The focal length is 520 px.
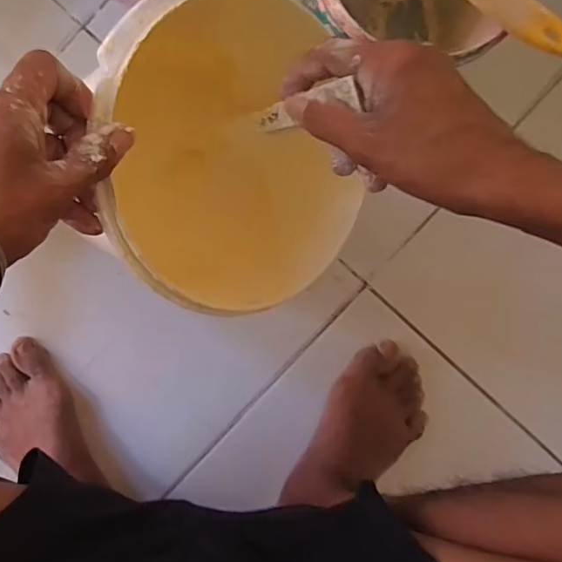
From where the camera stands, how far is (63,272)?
534 millimetres

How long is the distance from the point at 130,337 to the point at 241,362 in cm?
12.5

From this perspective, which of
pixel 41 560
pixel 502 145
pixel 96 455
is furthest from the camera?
pixel 96 455

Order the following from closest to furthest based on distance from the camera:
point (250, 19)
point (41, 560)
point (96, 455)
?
point (41, 560) → point (250, 19) → point (96, 455)

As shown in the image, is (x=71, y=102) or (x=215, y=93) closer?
(x=71, y=102)

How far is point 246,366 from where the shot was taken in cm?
58.2

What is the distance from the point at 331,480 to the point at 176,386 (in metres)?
0.181

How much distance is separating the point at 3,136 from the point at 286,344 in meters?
0.408

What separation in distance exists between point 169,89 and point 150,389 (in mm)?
315

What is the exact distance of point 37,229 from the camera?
0.758 feet

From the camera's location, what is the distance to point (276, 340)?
0.580 metres

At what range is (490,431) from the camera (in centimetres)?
65.1

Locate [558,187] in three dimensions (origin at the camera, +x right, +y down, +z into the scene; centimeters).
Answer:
(12.1, -4.3, 25.8)

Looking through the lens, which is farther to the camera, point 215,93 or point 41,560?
point 215,93

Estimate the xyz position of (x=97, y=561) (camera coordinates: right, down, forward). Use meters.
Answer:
(-0.125, 0.187, 0.348)

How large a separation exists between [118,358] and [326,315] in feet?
0.747

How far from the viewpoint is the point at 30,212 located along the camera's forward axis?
0.223 m

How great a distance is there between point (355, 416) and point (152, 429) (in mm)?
211

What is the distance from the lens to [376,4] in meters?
0.559

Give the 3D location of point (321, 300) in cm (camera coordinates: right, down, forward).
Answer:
(3.8, 1.9, 56.8)

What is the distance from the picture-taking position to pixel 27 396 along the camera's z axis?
0.515 metres

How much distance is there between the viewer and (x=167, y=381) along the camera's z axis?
56.9 centimetres
